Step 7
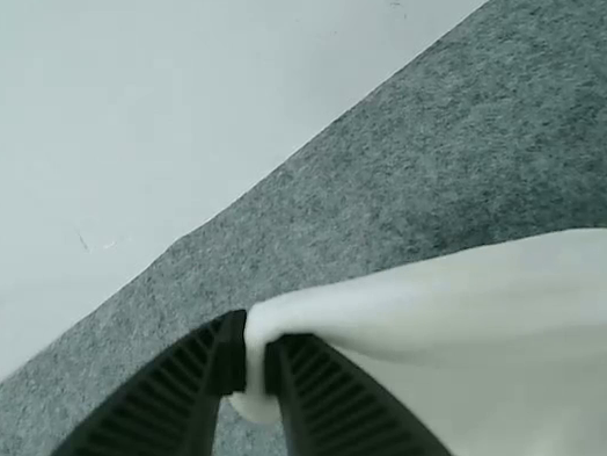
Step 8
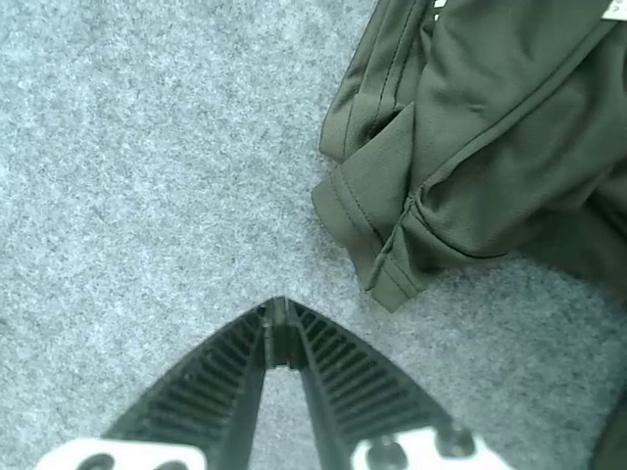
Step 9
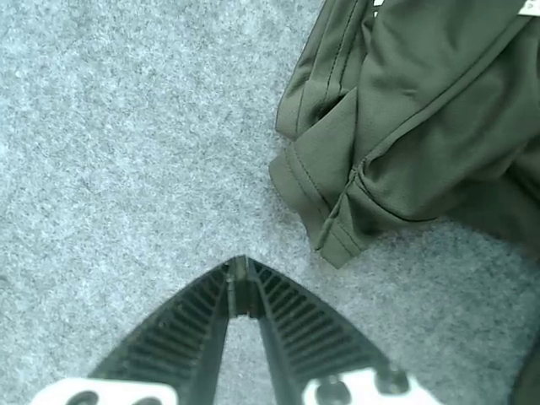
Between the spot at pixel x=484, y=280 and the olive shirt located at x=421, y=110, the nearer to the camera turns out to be the olive shirt located at x=421, y=110.
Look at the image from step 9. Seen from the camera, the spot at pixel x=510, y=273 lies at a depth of 0.220 metres.
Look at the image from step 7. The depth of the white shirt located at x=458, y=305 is 0.134 metres.
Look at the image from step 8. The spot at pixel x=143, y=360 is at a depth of 0.236 metres.
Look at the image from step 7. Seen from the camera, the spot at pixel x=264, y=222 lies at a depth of 0.317 metres.
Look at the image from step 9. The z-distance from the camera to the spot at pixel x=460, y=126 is 0.177 metres.
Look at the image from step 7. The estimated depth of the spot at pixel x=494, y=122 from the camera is 0.263 metres.
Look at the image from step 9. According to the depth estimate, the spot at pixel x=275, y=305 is 0.106 metres from the camera.
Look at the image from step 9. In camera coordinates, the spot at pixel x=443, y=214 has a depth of 0.219 metres.
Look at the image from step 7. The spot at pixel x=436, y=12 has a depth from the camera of 0.287 metres.
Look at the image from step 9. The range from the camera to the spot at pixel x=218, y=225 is 0.228 metres.
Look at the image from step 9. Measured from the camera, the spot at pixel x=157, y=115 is 0.224 metres away.
